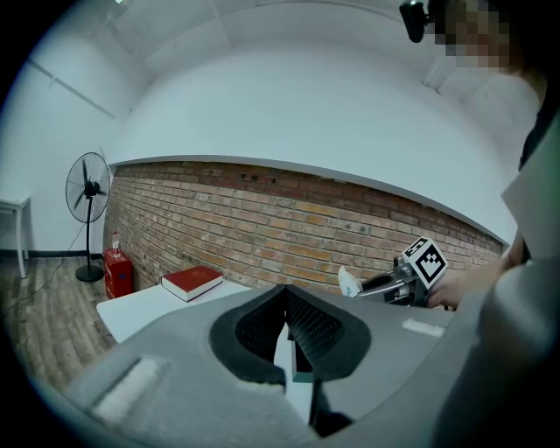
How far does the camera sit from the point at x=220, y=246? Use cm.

Close to 72.7cm.

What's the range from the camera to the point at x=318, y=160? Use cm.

It's about 56.1cm away.

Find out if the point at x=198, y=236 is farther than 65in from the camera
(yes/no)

No.

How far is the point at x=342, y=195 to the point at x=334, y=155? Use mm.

222mm or so.

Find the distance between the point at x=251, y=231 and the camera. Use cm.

It's 71.4cm away.

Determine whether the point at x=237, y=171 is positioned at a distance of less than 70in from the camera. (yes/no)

Yes.

